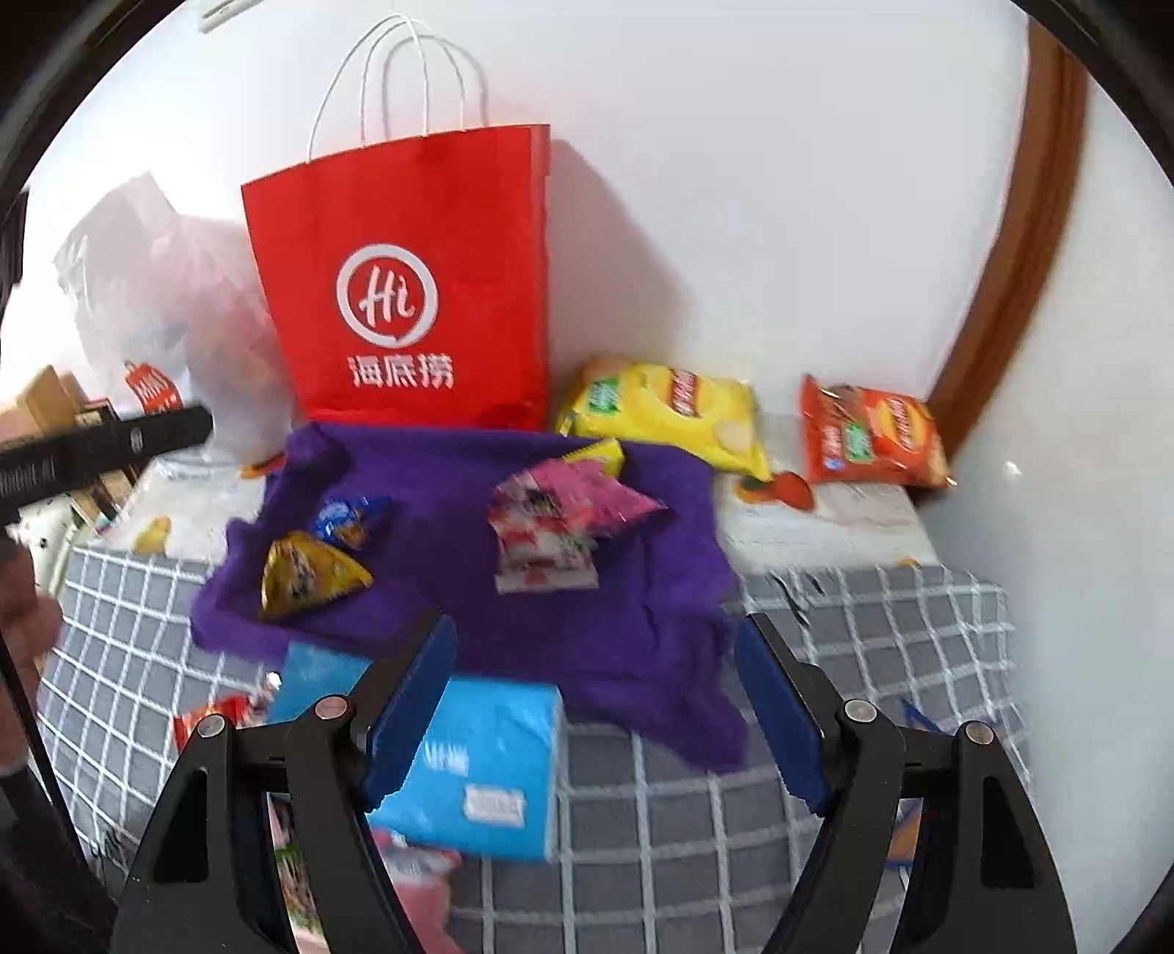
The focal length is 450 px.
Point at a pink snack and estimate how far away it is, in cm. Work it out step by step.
Pixel: (587, 492)
Edges: (493, 529), (642, 519)
Size in the image = √((642 − 493)² + (529 − 519)²) = 149 px
Physical size ≈ 9.3 cm
Depth = focal length × physical size ÷ size in the image = 450 × 9.3 ÷ 149 = 28.1 cm
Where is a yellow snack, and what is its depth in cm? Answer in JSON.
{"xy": [308, 574], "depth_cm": 24.4}
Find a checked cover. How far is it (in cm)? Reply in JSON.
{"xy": [865, 623], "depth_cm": 28.9}
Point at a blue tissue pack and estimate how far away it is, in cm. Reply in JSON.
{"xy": [485, 762], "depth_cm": 17.2}
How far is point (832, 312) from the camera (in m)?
0.39
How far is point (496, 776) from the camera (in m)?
0.17
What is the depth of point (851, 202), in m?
0.30
